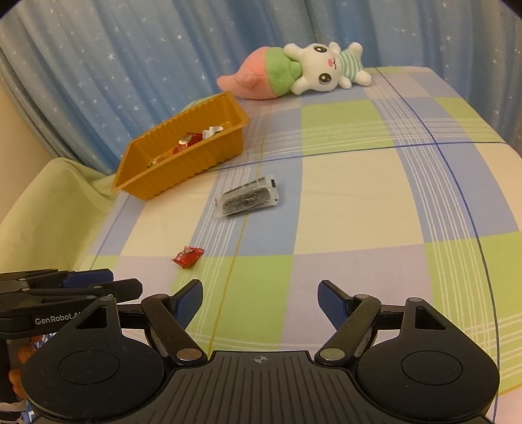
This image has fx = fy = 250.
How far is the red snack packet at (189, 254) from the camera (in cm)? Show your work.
Actual span ≈ 3.3 cm
Edges: (179, 265), (197, 247)
Span in pixels = sqrt((197 - 179)^2 + (265 - 247)^2) = 25 px
Distance from the camera = focal length * actual span / span in pixels = 250 * 3.3 / 25 = 33.0 cm
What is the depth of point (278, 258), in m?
0.272
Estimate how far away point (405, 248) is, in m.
0.225
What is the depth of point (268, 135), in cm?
43.7
